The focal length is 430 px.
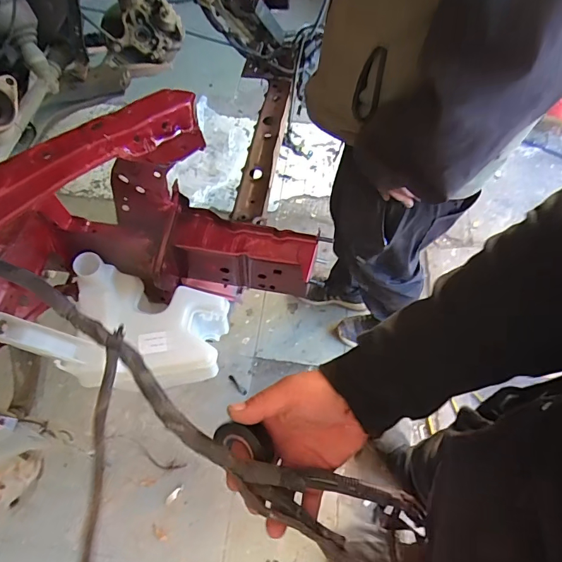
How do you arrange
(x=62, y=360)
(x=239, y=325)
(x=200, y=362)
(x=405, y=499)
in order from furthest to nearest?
1. (x=239, y=325)
2. (x=200, y=362)
3. (x=62, y=360)
4. (x=405, y=499)

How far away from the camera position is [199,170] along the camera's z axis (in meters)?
1.81

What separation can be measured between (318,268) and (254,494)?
1.26 meters

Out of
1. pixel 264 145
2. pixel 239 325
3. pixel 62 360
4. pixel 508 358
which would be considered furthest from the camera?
pixel 239 325

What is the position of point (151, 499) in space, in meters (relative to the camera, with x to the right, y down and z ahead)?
(-0.367, 0.620, 1.217)

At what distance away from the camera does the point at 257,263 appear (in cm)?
63.8

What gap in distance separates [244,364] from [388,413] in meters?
1.05

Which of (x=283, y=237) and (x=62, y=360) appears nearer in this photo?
(x=62, y=360)

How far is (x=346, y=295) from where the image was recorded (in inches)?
59.63

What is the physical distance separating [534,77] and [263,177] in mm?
703

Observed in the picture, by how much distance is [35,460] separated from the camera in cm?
88.6

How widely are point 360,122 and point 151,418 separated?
1037 mm

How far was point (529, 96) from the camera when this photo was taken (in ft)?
1.47

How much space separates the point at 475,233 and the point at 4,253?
1.68m

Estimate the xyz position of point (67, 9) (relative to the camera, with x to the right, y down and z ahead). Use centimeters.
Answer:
(-57.8, -73.4, 115.8)

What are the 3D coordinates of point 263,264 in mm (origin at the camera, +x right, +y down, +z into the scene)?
(-26, -24, 639)

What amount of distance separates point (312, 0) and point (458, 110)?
0.94m

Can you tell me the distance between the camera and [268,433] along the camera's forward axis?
443 millimetres

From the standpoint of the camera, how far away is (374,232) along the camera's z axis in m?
0.91

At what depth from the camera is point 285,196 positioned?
1850mm

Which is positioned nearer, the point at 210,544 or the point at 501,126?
the point at 501,126

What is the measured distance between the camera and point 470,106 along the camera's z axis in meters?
0.45

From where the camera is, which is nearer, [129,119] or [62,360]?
[129,119]
